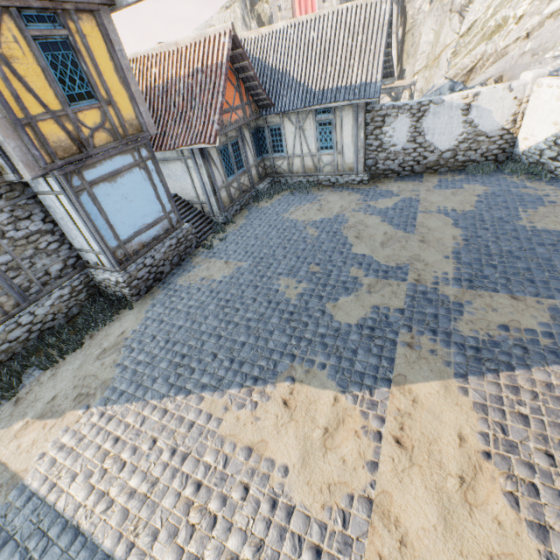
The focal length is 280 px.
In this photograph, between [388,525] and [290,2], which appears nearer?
[388,525]

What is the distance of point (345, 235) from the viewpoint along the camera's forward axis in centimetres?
977

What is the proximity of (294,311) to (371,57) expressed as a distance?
1057 cm

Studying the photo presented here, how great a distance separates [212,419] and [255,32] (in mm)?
16052

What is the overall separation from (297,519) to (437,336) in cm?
426

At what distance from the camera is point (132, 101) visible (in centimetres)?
812

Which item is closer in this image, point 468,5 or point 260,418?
point 260,418

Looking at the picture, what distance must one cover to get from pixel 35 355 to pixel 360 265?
9.42 metres

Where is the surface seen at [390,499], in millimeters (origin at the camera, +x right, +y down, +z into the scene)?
(1565, 3099, 3959)

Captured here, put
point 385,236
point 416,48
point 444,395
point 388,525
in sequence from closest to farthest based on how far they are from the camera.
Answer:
point 388,525 → point 444,395 → point 385,236 → point 416,48

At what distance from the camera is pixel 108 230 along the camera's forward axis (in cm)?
793

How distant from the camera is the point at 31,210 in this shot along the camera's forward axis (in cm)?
755

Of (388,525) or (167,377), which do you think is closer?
(388,525)

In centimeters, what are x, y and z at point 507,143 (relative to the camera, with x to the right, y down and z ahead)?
(941, -568, 1161)

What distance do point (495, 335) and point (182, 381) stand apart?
21.8 feet

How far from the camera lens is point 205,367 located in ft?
20.8

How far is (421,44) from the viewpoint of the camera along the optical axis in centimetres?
2897

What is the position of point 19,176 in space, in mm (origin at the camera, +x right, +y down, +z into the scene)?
(-5912, -2355, 6359)

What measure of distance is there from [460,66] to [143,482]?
2816cm

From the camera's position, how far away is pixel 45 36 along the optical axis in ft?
20.4

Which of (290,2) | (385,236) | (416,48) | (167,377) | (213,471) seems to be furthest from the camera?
(290,2)

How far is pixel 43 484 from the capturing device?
4934 millimetres

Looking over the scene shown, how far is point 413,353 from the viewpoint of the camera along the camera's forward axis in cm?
570
